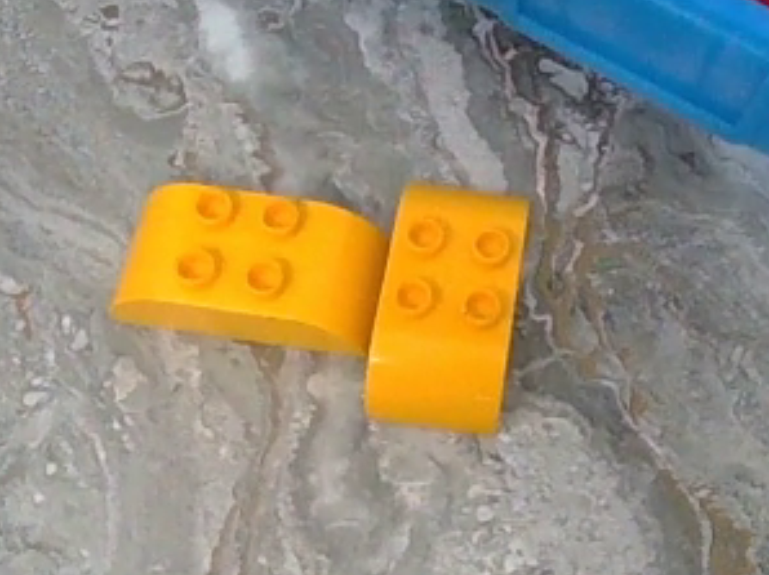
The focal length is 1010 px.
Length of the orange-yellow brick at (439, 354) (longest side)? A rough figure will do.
2 inches.
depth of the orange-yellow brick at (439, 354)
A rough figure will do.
9 inches.
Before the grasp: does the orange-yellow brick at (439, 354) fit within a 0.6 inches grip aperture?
No.
